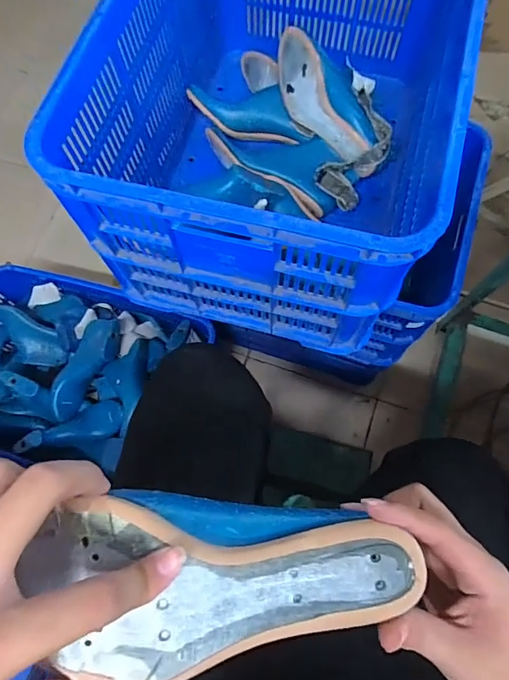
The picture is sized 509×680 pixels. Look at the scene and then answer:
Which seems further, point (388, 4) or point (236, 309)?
point (388, 4)

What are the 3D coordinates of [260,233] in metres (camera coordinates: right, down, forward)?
(0.006, -0.103, 0.419)

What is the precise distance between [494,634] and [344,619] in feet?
0.323

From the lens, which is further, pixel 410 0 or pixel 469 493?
pixel 410 0

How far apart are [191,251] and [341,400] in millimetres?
869

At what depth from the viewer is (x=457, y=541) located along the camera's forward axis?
26.8 centimetres

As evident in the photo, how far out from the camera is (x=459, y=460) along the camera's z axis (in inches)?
22.46

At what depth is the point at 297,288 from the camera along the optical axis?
528mm

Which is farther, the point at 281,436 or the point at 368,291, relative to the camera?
the point at 281,436

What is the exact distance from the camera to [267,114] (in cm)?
74.4

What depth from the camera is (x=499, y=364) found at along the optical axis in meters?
1.346

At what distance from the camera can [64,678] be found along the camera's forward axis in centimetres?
21.0

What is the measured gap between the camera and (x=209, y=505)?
0.848 feet

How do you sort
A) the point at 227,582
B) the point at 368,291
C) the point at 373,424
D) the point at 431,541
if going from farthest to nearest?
1. the point at 373,424
2. the point at 368,291
3. the point at 431,541
4. the point at 227,582

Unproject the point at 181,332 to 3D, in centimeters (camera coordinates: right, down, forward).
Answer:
(-17.2, -1.7, 102.3)

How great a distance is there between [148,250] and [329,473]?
957mm

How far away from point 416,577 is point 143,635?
0.495 ft

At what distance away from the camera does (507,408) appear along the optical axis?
4.283ft

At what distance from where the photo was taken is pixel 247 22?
85.5 centimetres

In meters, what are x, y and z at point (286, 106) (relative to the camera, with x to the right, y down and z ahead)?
(0.053, -0.390, 0.726)

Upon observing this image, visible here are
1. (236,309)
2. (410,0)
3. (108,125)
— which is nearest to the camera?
(108,125)

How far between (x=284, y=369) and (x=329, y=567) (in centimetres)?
104.0

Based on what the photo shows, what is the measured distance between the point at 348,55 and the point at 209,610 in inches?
36.91
